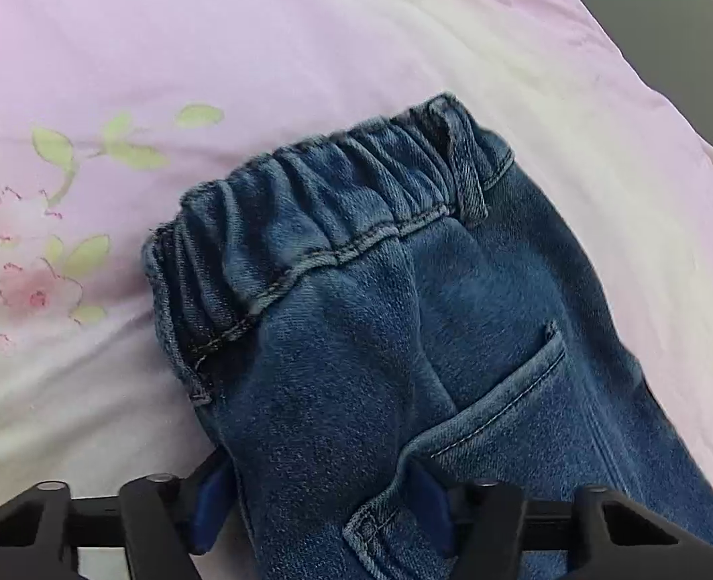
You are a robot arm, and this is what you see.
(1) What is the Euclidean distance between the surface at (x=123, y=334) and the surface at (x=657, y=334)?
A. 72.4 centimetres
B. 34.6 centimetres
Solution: B
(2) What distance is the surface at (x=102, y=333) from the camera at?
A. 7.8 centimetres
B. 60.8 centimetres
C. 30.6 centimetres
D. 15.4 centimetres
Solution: D
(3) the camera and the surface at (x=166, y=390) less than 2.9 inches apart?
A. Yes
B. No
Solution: B
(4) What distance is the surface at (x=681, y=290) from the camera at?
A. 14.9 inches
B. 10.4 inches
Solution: A
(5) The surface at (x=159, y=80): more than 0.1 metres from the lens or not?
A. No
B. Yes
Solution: B
